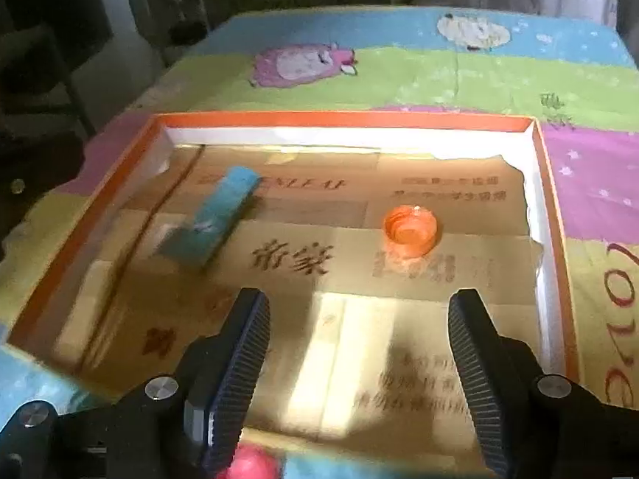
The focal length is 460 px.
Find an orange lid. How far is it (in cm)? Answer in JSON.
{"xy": [409, 227], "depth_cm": 25.7}
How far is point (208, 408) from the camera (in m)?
0.071
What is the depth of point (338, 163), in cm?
32.7
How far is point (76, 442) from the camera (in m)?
0.061
